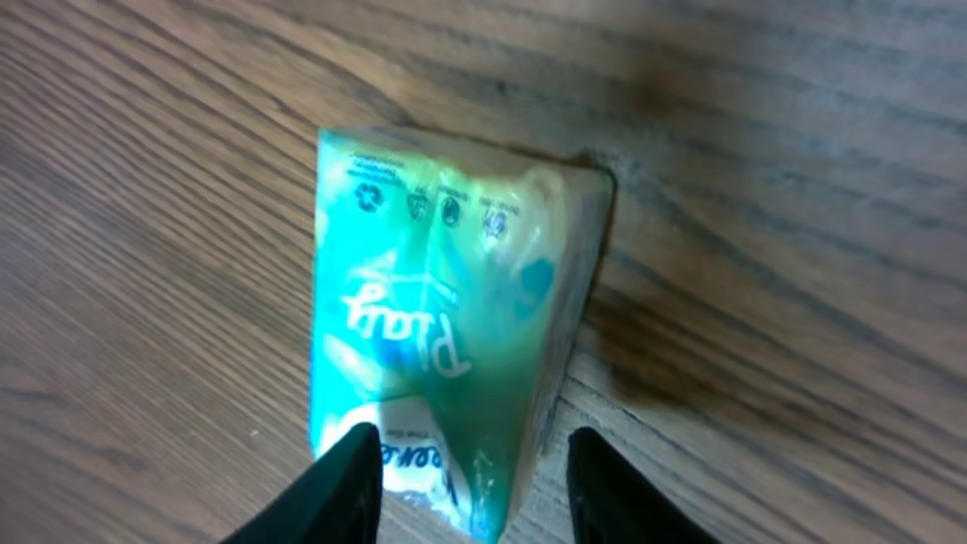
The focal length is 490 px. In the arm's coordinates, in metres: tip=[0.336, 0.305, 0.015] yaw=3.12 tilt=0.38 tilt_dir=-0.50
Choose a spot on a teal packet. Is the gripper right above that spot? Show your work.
Teal packet: pixel (461, 224)
Where the gripper would land: (478, 449)
Error right in the picture ≈ -0.001 m
Error up in the picture ≈ 0.045 m
Picture right, in the arm's axes = (cos(yaw), sin(yaw)) = (cos(3.12), sin(3.12)) = (-1.000, 0.022)
Picture up, in the arm's axes = (-sin(yaw), cos(yaw)) = (-0.022, -1.000)
Move = error right * picture right + error up * picture up = -0.001 * (-1.000, 0.022) + 0.045 * (-0.022, -1.000) = (0.000, -0.045) m
New position = tip + move = (0.336, 0.305) + (0.000, -0.045) = (0.336, 0.260) m
Distance to move = sqrt(0.000^2 + (-0.045)^2) = 0.045 m
Lined up (within 0.02 m)? 0.045 >= 0.02, so no
